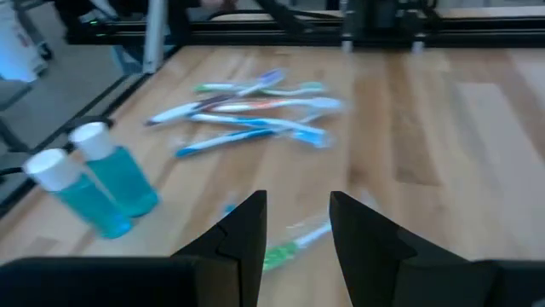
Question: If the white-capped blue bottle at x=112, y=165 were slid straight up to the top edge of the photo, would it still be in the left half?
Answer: Yes

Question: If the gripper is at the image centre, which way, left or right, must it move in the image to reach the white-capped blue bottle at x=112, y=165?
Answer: Left

